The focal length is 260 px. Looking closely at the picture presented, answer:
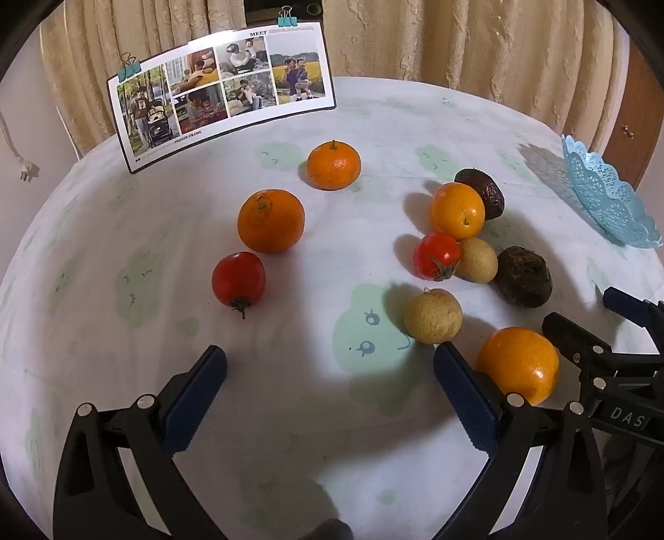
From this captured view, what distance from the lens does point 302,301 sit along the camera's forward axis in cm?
13.4

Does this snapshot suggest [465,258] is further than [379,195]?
No

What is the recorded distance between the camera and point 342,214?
0.567ft

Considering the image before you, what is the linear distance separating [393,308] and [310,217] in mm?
84

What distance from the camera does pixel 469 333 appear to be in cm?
12.1

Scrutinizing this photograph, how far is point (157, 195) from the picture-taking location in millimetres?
199

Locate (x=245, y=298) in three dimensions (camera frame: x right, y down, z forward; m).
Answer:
(-0.041, 0.012, 0.120)

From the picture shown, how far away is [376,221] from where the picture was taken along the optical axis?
168 mm

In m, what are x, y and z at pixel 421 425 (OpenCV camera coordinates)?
(0.041, 0.068, 0.095)

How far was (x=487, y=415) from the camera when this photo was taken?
0.060m

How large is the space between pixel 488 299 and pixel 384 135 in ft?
0.697

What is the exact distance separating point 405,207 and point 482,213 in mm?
58

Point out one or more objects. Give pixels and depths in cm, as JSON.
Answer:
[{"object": "smooth orange", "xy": [518, 366], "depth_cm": 8.2}, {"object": "rough tan round fruit", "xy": [433, 316], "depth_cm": 10.7}]

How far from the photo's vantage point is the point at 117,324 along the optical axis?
122 millimetres

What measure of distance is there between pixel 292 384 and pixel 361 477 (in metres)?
0.054

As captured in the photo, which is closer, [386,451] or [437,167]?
[386,451]

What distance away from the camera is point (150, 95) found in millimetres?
192

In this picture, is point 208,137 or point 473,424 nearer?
point 473,424
